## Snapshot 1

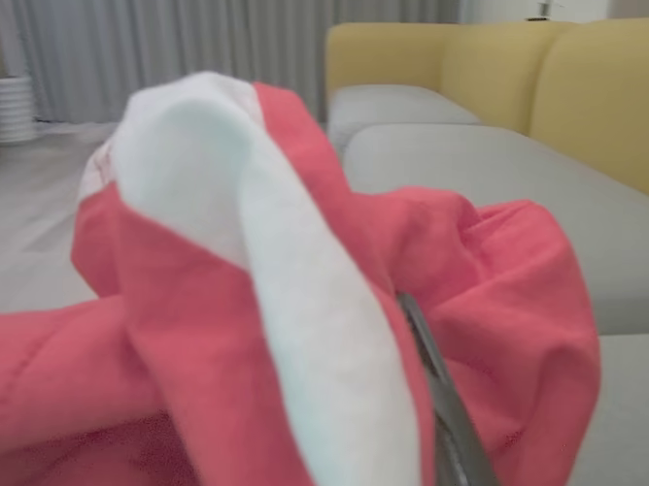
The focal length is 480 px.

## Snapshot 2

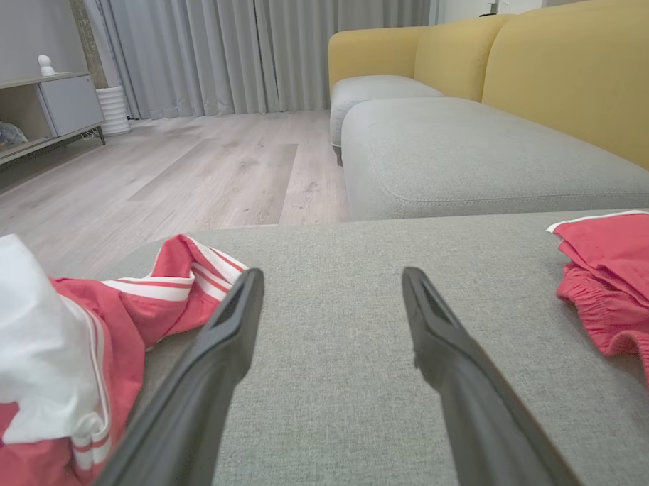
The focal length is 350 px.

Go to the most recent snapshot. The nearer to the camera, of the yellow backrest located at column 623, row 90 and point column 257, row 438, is point column 257, row 438.
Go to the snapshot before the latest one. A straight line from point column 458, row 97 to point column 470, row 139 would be 1.13 m long.
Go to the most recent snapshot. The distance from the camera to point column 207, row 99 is 3.52 m.
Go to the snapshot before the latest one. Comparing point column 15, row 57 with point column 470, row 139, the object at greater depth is point column 15, row 57.
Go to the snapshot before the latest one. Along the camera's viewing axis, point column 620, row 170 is 1.02 m out.
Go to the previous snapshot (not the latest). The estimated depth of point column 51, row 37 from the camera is 3.41 m.
